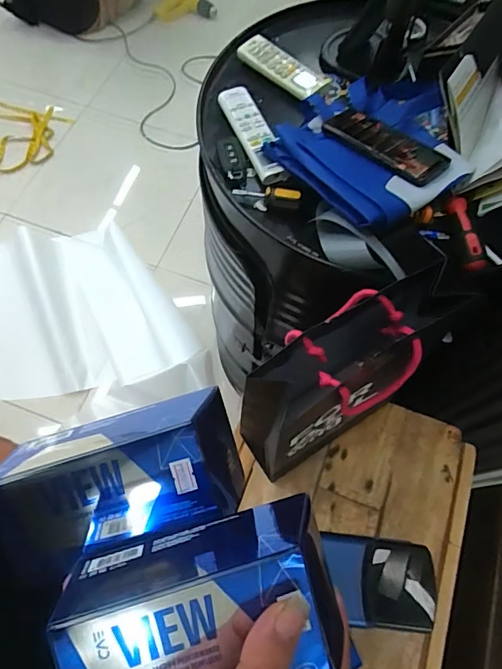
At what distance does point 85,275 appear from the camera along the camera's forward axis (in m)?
1.66

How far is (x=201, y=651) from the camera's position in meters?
0.21

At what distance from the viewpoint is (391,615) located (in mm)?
509

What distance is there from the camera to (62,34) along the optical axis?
2.13m

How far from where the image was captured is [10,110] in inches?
76.33

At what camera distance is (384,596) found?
51.5cm

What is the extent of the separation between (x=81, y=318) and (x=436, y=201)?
4.680 ft

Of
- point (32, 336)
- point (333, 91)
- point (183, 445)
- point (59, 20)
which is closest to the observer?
point (183, 445)

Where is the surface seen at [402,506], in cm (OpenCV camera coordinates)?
(20.2, 23.0, 60.2)

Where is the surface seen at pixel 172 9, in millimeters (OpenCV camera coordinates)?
(-352, -1453, 2019)

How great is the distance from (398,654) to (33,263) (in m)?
1.63

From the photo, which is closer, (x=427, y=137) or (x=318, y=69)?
(x=427, y=137)

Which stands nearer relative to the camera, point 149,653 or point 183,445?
point 149,653

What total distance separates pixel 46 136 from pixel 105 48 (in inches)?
22.37

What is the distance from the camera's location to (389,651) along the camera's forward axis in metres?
0.53

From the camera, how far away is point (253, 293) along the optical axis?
0.74 m

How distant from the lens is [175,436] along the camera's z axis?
10.34 inches

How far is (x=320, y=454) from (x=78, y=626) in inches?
18.09

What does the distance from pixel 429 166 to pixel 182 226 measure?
117.0cm

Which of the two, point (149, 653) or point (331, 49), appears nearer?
point (149, 653)

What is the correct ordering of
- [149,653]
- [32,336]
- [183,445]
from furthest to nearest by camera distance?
[32,336], [183,445], [149,653]

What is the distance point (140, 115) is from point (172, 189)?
0.38m

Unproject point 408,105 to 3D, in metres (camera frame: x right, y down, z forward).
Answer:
(0.223, -0.324, 0.640)
